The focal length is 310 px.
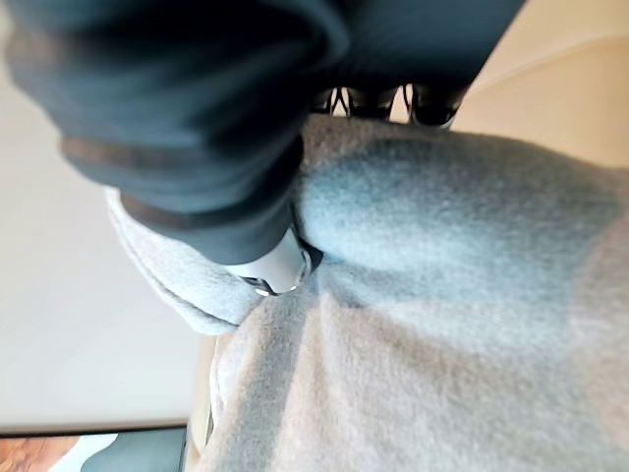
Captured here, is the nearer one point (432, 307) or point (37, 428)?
point (432, 307)

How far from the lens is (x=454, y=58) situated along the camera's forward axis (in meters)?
0.06

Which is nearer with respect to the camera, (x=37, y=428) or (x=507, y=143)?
(x=507, y=143)

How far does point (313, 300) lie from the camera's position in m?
0.12

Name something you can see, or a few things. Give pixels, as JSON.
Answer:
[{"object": "fabric", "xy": [442, 296]}]

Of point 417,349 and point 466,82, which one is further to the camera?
point 417,349

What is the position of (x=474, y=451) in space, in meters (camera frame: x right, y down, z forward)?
(0.048, 0.056, 0.086)

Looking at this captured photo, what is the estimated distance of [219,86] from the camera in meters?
0.05

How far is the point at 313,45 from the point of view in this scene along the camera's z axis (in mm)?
48

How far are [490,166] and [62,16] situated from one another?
0.298 ft

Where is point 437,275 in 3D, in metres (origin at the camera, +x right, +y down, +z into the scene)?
(0.043, 0.007, 0.097)

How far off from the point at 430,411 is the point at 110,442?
50.37 inches

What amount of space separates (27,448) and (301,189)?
1.36 metres

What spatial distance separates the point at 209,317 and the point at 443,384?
83 mm

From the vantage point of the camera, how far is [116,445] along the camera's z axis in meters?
1.02

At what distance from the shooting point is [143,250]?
10.2 cm

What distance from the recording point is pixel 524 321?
91 millimetres

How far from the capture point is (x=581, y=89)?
36.9 cm
